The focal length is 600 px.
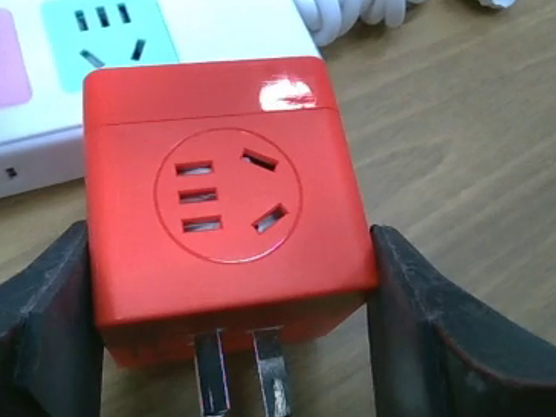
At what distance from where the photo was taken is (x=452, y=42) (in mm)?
238

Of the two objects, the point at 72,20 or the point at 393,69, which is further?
the point at 393,69

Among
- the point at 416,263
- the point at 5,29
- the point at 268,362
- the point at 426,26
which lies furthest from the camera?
the point at 426,26

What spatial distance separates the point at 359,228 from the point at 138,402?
0.261 ft

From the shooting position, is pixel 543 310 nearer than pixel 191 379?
No

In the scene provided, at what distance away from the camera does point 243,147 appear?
0.438 feet

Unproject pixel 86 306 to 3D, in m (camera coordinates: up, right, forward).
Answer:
(-0.019, -0.038, 0.118)

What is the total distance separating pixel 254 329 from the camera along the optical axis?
0.14 m

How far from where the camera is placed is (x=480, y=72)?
0.23 metres

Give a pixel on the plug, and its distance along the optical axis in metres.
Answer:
[220, 203], 0.128 metres

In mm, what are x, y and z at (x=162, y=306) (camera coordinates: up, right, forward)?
(-19, -23, 118)

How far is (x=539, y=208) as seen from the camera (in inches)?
8.44

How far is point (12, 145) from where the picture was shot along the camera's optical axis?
15.7cm

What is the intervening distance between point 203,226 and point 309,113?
0.04m

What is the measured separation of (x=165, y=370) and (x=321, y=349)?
4.5cm

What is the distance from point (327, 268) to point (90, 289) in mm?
48

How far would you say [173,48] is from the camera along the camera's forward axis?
174mm

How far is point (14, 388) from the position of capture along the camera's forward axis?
86 millimetres
